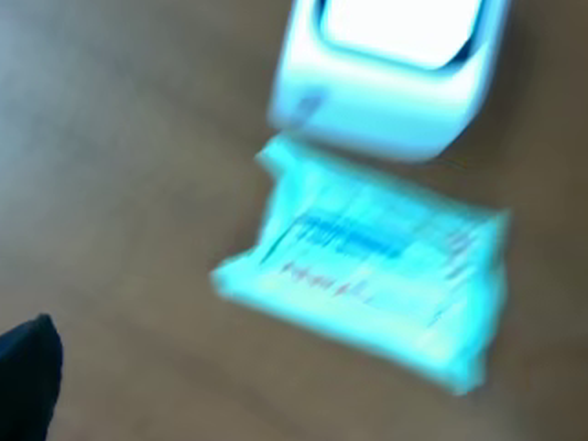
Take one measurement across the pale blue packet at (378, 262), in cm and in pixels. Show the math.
True span ≈ 12.9 cm
Endpoints: (264, 218), (499, 310)
Apparent span = √((499 - 264)² + (310 - 218)²) = 252 px
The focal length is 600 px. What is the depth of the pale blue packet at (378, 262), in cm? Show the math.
Depth = focal length · true span / apparent span = 600 · 12.9 / 252 = 30.7 cm
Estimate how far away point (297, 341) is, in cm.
28.3
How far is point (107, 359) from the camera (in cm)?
26.6
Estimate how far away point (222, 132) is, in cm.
30.1
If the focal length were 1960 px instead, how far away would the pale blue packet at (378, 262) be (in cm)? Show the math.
Depth = focal length · true span / apparent span = 1960 · 12.9 / 252 = 100.3 cm
